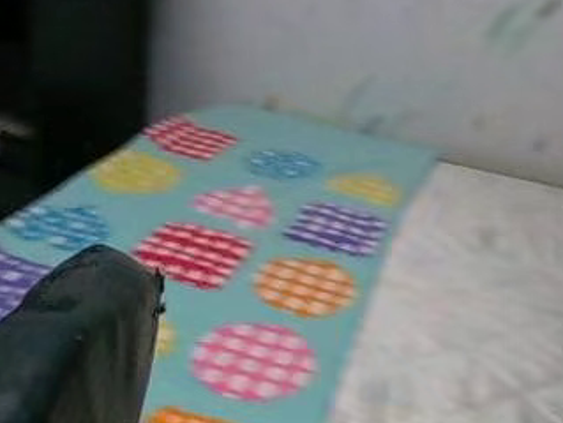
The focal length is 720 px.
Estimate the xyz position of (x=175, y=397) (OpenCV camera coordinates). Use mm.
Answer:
(-96, 172, 662)

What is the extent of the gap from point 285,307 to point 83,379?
0.742 metres

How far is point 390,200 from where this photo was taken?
109.4 centimetres

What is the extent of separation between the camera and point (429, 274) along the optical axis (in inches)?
35.98

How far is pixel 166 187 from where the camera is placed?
3.377 ft

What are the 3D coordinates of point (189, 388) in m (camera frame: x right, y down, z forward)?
(-0.085, 0.167, 0.674)

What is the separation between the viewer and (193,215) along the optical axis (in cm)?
96.9

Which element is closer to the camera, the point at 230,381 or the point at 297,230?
the point at 230,381

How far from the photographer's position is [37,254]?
850mm

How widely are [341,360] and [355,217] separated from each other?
0.327m

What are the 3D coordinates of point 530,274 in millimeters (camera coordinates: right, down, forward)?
(337, 84, 943)

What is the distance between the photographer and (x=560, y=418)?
0.682 meters

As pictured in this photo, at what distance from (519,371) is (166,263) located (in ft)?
1.387

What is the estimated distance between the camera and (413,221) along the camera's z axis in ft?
3.426

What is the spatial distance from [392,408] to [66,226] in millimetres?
470

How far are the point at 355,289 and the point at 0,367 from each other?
805 millimetres

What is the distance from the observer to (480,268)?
938 millimetres

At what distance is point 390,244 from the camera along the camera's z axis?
3.180ft

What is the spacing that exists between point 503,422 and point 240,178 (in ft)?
1.822
